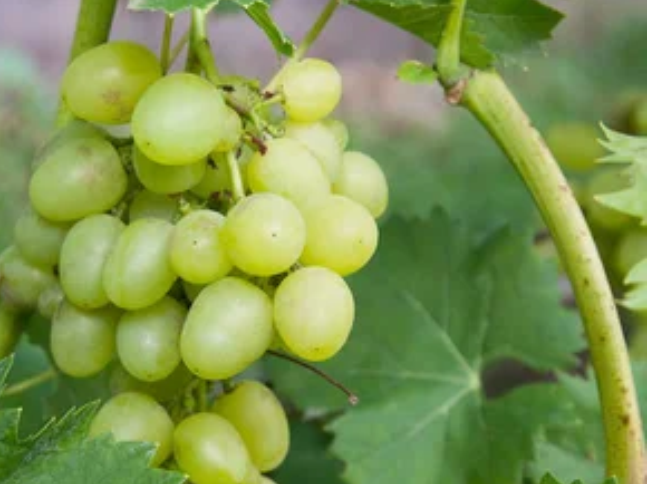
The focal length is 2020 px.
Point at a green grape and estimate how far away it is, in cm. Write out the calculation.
Pixel: (226, 328)
Endpoints: (199, 375), (253, 286)
Span in the image = √((253 − 199)² + (375 − 286)²) = 104 px
Physical span ≈ 3.0 cm
Depth = focal length × physical span ÷ span in the image = 2020 × 3.0 ÷ 104 = 58.3 cm
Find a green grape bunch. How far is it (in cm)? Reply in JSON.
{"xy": [199, 264], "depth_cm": 58.7}
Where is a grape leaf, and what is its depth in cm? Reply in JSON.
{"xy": [442, 369], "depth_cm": 82.6}
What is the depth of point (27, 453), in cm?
59.7
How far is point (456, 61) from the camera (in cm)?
64.2
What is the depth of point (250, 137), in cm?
60.5
